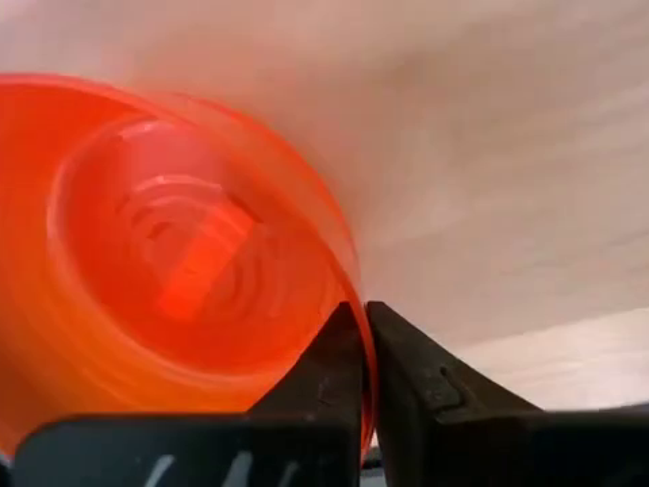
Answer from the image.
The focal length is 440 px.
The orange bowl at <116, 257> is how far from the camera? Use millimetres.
133 mm

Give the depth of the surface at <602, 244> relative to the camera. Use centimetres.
12.0 cm

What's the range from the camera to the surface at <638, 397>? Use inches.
5.8 in

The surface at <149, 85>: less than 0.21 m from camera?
yes

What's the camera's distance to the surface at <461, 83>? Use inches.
4.1 in

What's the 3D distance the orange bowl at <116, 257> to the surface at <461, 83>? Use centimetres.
10.9 cm

